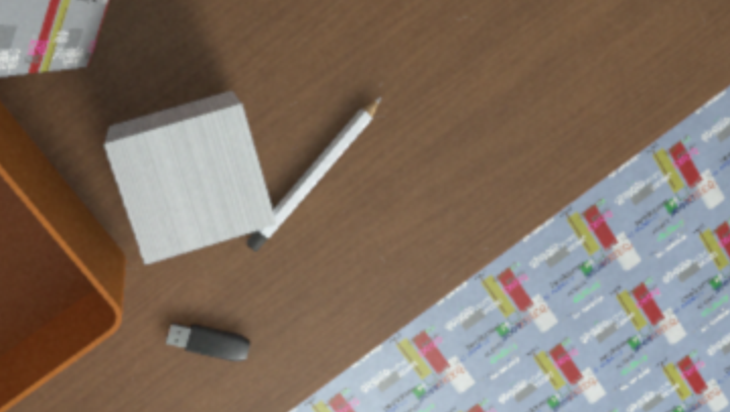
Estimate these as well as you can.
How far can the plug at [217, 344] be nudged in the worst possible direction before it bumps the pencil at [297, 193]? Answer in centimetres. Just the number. 5.1
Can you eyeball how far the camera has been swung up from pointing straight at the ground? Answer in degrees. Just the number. 20
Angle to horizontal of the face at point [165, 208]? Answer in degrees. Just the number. 0
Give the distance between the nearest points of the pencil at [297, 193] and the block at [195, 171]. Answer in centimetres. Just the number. 0.7
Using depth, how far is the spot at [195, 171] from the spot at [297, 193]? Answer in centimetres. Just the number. 7.8
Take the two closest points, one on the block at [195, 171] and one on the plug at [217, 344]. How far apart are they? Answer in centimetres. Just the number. 5.3
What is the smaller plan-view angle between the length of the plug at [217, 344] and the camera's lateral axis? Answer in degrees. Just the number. 18
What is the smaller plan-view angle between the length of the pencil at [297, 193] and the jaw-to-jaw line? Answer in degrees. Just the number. 48
